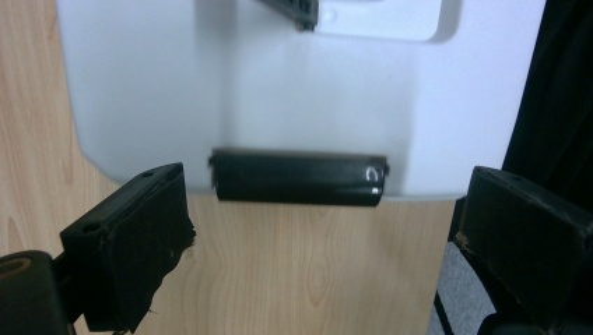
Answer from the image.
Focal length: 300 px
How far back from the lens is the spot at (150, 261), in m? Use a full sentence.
The camera sees the spot at (150, 261) at a depth of 0.073 metres.
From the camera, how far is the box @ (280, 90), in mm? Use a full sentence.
Relative to the camera, the box @ (280, 90) sits at a depth of 115 millimetres.
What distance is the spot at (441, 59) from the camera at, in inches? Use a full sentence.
Measured from the camera, the spot at (441, 59) is 4.6 inches away.
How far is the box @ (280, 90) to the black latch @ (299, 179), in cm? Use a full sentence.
The real-world distance between the box @ (280, 90) and the black latch @ (299, 179) is approximately 3.5 centimetres.
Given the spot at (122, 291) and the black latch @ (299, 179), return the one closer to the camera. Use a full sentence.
Comparing the spot at (122, 291) and the black latch @ (299, 179), the smaller distance from the camera belongs to the spot at (122, 291).
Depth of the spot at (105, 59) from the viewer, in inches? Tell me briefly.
The spot at (105, 59) sits 4.3 inches from the camera.
